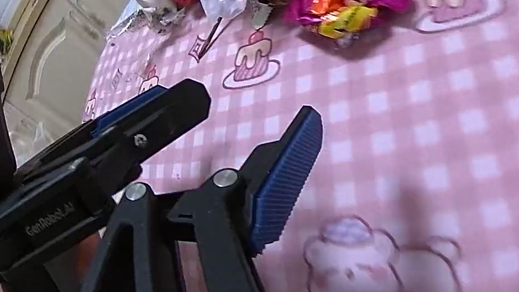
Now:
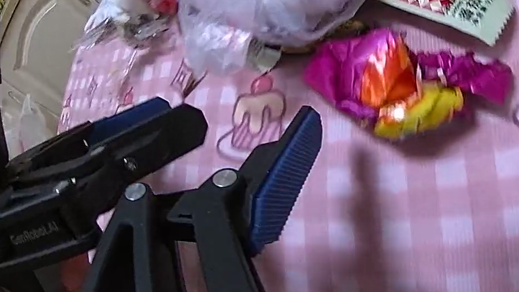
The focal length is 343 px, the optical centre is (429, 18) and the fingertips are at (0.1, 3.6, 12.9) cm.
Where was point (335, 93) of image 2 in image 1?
[299, 15]
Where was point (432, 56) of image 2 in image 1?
out of view
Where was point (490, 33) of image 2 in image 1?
out of view
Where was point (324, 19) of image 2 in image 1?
out of view
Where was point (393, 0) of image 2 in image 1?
out of view
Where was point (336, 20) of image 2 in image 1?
out of view
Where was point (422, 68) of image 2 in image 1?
out of view
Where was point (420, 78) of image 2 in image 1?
out of view
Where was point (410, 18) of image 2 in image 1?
out of view
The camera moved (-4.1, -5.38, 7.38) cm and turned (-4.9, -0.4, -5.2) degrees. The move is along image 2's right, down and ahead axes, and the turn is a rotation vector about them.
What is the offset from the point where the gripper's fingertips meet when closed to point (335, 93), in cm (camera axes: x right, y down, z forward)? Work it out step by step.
Match in image 1: (299, 15)
Lens distortion: small
Without the rotation = (299, 15) rotated by (4.9, 0.4, 5.2) degrees = (303, -26)
Disparity in y = -26 - 93 = -119 px
Pixels from centre = -26 - 18 = -44 px
Depth = (focal length * move down - pixels from centre * move ahead) / disparity = (343 * (-5.38) - (-44) * 7.38) / (-119) = (-1845.34 - (-324.72)) / (-119) = -1520.62 / (-119) = 12.8 cm
Right of the camera = (x - centre x) * depth / focal length = (335 - 429) * 12.8 / 343 = -3.5 cm
Down from the camera = (y - centre y) * depth / focal length = (93 - 18) * 12.8 / 343 = 2.8 cm
From the fingertips = (right, down, depth) - fingertips = (-3.5, 2.8, 12.8) - (0.1, 3.6, 12.9) = (-3.6, -0.8, -0.1) cm
Between the fingers? maybe
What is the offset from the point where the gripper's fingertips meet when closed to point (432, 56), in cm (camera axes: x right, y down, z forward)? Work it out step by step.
Match in image 1: out of view, so can't triangulate
Estimated depth ≈ 13.2 cm
Right of the camera = (x - centre x) * depth / focal length = (432 - 429) * 13.2 / 343 = 0.1 cm
Down from the camera = (y - centre y) * depth / focal length = (56 - 18) * 13.2 / 343 = 1.5 cm
From the fingertips = (right, down, depth) - fingertips = (0.1, 1.5, 13.2) - (0.1, 3.6, 12.9) = (0.0, -2.1, 0.3) cm
Between the fingers? no
